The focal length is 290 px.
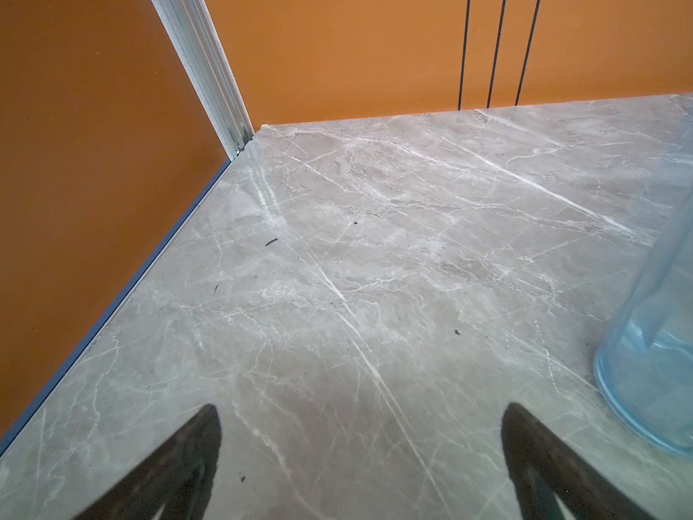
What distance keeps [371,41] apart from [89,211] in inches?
13.96

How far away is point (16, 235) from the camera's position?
0.764ft

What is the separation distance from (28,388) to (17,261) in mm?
89

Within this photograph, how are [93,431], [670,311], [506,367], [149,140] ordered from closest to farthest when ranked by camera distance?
1. [670,311]
2. [506,367]
3. [93,431]
4. [149,140]

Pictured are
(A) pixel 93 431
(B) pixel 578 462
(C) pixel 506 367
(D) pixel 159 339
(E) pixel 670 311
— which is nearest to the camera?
(B) pixel 578 462

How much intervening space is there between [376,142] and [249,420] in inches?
11.79

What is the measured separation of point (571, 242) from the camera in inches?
8.15

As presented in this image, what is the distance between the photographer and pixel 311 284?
9.02 inches

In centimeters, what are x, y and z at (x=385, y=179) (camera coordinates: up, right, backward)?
(7.8, 4.1, -30.0)

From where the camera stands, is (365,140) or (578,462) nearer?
(578,462)

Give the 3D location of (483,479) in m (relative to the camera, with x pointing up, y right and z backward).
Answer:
(-0.095, 0.064, -0.134)

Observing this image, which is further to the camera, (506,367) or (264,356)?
(264,356)

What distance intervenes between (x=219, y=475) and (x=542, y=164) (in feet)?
1.113

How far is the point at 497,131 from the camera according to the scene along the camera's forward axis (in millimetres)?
320

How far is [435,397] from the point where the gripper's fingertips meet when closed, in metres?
0.082

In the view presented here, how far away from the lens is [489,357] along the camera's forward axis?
0.168 meters

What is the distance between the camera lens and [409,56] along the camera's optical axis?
36.6 cm

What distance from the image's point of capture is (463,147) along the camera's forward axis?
0.313m

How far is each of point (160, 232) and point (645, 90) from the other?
60.8 centimetres

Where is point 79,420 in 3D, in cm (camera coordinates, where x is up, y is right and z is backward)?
(-9.4, -16.7, -19.4)

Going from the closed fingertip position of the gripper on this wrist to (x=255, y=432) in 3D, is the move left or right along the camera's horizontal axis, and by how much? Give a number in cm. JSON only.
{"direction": "left", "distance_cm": 5.5}

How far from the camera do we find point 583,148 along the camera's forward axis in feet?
0.900

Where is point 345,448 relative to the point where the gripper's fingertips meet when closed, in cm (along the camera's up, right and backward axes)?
(-4.2, -0.5, -5.9)

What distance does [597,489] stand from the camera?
0.059 m

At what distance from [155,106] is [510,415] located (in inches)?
17.16

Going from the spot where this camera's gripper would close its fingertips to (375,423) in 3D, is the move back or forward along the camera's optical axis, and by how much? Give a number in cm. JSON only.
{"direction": "forward", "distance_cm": 6.3}

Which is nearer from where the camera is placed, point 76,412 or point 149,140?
point 76,412
